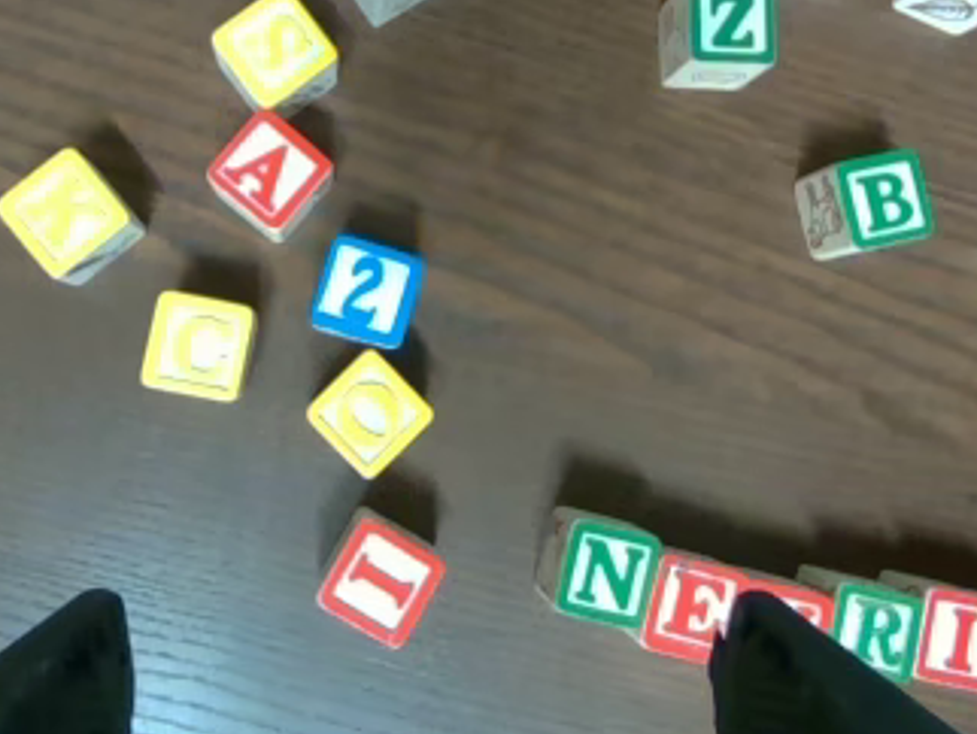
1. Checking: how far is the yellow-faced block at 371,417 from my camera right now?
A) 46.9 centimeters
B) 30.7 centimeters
B) 30.7 centimeters
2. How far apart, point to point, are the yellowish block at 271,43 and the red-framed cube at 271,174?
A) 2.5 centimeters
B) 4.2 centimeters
B) 4.2 centimeters
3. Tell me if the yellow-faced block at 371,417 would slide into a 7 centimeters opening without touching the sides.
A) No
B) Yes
B) Yes
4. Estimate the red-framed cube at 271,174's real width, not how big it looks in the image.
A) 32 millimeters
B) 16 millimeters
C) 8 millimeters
A) 32 millimeters
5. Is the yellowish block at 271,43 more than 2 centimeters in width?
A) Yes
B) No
A) Yes
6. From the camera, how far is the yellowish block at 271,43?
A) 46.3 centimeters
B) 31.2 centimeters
B) 31.2 centimeters
